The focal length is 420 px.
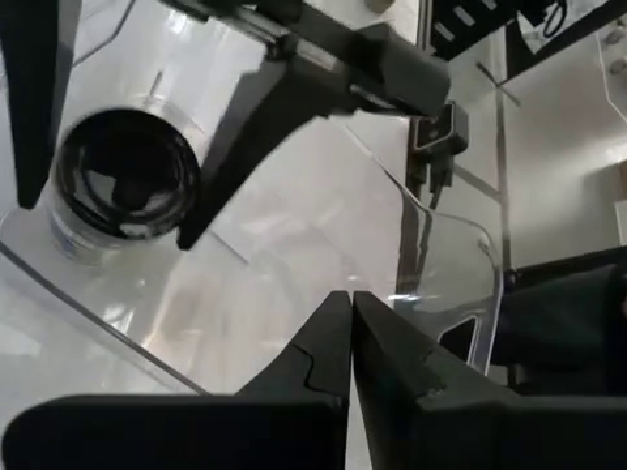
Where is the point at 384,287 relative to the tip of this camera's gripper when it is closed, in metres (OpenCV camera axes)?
(0.050, 0.025, 0.252)

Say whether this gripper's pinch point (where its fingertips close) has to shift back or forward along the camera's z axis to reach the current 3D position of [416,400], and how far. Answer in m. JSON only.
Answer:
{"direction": "back", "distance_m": 0.050}

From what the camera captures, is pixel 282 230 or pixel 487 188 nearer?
pixel 282 230

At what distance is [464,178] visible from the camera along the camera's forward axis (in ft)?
6.46

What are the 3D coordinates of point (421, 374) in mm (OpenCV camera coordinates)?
(16, 21, 64)

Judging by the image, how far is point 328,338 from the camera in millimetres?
76

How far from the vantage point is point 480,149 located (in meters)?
2.12

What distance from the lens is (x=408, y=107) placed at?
14.8 cm

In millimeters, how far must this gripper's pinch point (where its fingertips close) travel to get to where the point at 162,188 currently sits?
83

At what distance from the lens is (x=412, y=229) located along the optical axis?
0.40 m

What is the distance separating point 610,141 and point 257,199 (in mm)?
3910

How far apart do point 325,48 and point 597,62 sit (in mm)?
4540

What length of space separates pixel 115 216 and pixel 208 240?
0.14m

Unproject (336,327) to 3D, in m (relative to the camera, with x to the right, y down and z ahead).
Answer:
(0.004, 0.018, 0.082)

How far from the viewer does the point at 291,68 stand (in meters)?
0.13

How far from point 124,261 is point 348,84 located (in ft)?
0.57

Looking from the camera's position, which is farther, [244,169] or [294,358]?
[244,169]

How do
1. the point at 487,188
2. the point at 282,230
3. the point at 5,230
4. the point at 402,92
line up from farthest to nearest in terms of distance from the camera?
1. the point at 487,188
2. the point at 282,230
3. the point at 5,230
4. the point at 402,92

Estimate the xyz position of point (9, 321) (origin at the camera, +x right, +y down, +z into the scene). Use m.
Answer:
(-0.149, 0.043, 0.206)

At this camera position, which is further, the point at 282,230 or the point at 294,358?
the point at 282,230

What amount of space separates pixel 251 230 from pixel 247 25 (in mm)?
173

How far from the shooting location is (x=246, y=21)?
14.0 centimetres

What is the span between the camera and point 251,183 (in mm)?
311

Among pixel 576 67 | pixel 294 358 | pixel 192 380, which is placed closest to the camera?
pixel 294 358

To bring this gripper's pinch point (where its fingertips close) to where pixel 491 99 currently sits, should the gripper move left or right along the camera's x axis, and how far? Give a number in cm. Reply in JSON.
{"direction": "right", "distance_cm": 97.7}

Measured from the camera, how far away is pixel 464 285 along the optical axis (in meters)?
0.43

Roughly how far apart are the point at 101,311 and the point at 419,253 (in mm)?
276
